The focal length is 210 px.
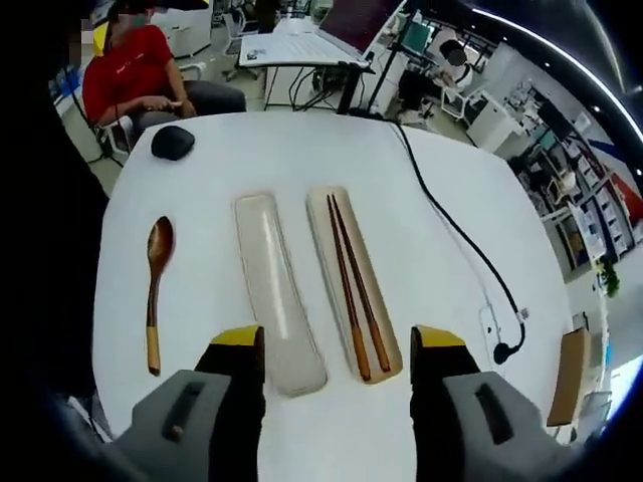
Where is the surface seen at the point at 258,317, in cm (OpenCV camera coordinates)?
(-7.6, 8.5, 19.8)

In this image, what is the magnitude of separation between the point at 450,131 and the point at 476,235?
2.921m

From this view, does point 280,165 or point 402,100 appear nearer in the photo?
point 280,165

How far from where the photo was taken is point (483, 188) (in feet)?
1.438

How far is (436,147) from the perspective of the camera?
1.516 feet

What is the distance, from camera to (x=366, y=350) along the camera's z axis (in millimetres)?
198

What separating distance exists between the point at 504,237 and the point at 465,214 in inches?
5.50

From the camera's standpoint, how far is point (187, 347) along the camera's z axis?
160mm

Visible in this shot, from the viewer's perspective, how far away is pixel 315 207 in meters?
0.277

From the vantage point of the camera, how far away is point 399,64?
1.385 metres

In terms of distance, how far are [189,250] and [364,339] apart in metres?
0.222

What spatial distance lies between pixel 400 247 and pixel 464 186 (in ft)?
0.909

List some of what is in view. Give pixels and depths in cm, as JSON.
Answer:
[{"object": "lid", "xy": [276, 291], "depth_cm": 21.6}, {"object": "glossy wooden spoon", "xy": [155, 291], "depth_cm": 17.2}, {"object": "white bench", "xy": [301, 151], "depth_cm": 33.0}]

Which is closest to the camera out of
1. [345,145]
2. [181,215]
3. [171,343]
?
[171,343]

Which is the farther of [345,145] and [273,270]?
[345,145]

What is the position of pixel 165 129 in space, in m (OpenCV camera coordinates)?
(-0.291, -0.185, 0.249)

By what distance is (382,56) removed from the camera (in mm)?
1243

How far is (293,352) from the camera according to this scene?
0.188 meters
